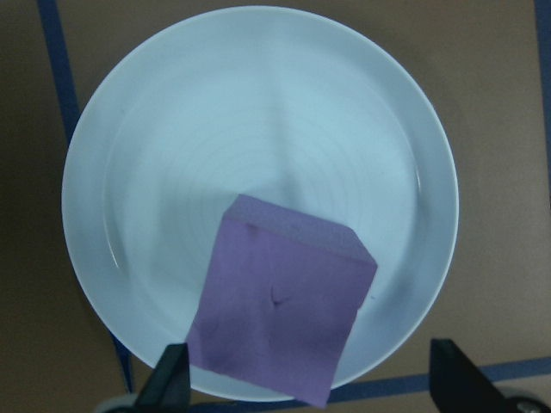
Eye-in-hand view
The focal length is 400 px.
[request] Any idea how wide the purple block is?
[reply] 2.4 in.
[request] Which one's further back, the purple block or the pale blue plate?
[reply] The pale blue plate.
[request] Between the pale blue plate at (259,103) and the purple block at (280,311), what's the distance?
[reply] 4.1 in.
